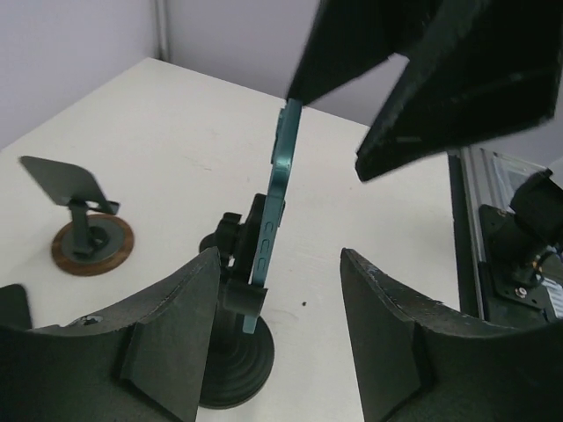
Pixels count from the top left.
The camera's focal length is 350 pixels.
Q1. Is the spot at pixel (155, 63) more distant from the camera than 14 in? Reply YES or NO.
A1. YES

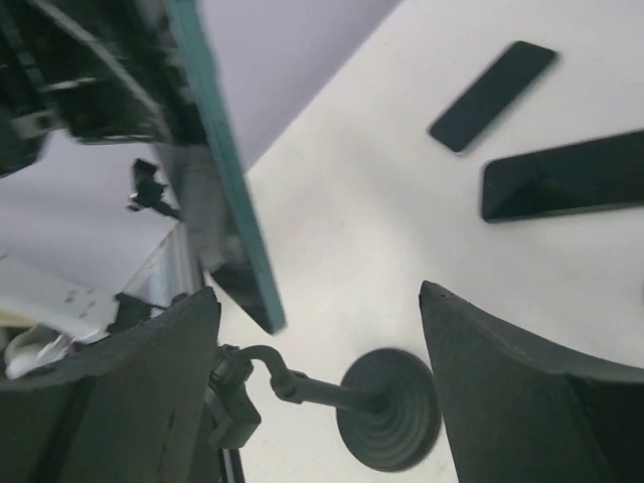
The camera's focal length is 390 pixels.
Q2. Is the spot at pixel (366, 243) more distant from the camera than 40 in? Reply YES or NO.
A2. NO

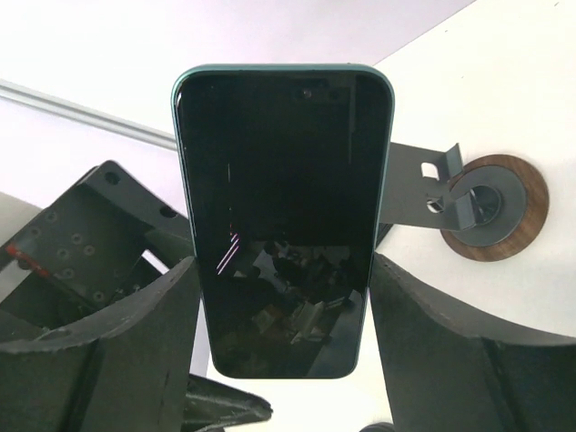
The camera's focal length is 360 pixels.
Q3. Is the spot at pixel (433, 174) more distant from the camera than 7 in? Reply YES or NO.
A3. YES

